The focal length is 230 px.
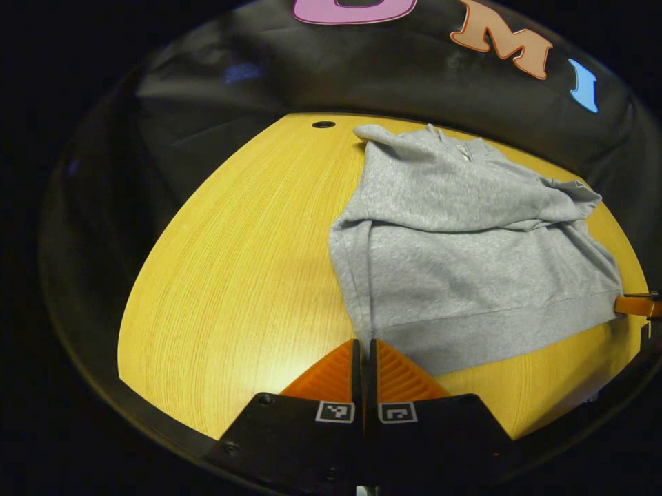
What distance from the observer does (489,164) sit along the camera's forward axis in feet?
0.977

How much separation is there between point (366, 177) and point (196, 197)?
0.795 ft

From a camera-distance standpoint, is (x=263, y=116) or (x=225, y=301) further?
(x=263, y=116)

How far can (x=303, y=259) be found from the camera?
20.0 centimetres

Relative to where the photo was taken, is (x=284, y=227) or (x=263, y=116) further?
(x=263, y=116)

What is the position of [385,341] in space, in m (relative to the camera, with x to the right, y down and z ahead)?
(0.037, 0.078, 0.145)

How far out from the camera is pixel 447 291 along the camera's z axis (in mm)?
163

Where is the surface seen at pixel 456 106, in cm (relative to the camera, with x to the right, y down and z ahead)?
(28.3, -39.9, 36.4)

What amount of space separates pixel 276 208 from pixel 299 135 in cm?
24.4

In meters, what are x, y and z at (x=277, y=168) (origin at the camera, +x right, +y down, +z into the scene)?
(-0.083, -0.132, 0.302)

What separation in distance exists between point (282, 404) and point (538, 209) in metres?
0.332

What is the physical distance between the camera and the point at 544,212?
0.184 metres

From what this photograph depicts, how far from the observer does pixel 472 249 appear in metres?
0.188

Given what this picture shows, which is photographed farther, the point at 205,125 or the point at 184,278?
the point at 205,125

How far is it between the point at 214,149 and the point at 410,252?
577 mm

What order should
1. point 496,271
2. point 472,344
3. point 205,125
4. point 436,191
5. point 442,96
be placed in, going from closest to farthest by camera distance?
point 472,344 < point 496,271 < point 436,191 < point 442,96 < point 205,125

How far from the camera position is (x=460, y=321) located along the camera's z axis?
0.478 feet

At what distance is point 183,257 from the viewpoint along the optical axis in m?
0.208

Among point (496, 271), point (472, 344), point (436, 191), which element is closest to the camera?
point (472, 344)

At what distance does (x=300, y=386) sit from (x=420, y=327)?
0.344 ft

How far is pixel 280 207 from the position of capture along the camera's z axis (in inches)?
9.69

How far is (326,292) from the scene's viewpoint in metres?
0.178

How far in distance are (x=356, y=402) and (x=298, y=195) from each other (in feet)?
0.785
